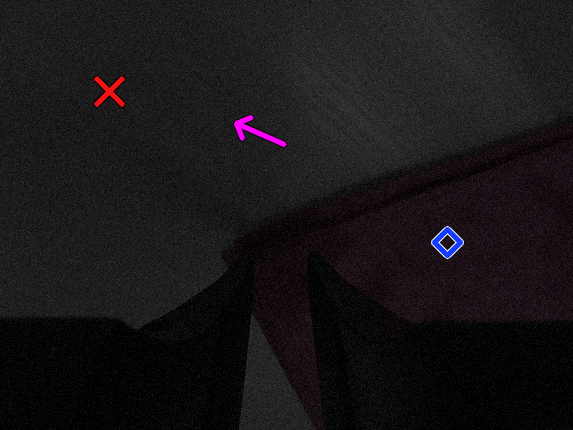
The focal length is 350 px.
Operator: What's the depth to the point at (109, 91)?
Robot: 5.3 inches
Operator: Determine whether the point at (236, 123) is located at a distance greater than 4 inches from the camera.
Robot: Yes
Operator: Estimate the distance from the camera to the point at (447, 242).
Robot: 7.0 inches
